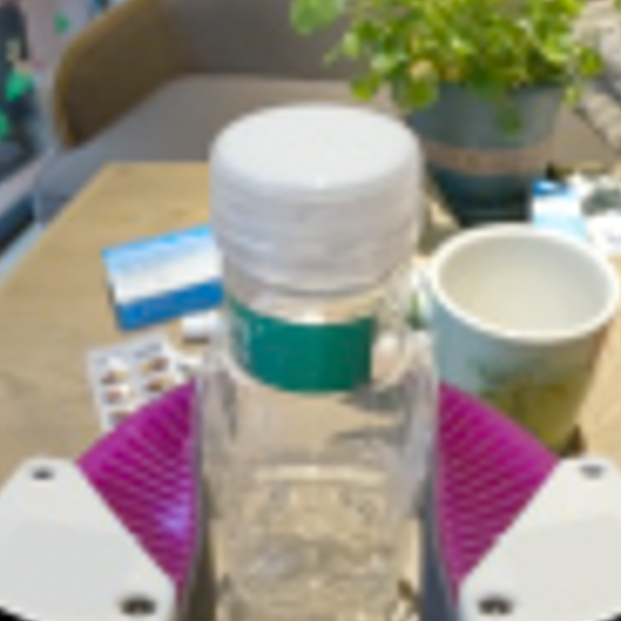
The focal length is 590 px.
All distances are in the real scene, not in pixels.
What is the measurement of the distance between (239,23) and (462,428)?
55.81 inches

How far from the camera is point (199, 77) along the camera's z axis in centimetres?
142.9

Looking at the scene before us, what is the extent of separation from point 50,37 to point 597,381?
1.52 metres

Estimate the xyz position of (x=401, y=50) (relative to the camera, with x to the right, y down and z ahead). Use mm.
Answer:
(67, -185, 394)

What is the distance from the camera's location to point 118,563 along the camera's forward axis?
0.08 metres

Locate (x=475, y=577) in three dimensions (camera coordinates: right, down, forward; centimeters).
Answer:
(2.4, 4.3, 8.1)

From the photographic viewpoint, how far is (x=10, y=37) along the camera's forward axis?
1170 millimetres

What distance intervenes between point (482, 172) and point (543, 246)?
0.19m

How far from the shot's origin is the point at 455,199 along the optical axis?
1.523ft

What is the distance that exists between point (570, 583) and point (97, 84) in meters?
1.29

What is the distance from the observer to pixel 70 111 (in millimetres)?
1093

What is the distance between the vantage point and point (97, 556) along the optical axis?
8.4 cm

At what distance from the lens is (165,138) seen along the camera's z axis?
3.650ft

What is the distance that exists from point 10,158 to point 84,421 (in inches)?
47.17

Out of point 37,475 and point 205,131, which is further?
point 205,131

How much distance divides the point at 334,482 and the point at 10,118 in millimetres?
1425

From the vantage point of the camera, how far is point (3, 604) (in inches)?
2.71

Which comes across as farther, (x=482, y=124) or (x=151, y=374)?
(x=482, y=124)

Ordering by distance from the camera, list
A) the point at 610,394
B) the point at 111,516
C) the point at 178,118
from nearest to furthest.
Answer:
the point at 111,516 → the point at 610,394 → the point at 178,118

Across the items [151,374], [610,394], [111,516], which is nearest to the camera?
[111,516]

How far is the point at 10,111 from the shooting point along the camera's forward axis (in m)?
1.24

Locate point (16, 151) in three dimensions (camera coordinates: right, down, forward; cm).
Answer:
(-73.1, -35.3, 129.6)

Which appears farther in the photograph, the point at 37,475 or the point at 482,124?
the point at 482,124
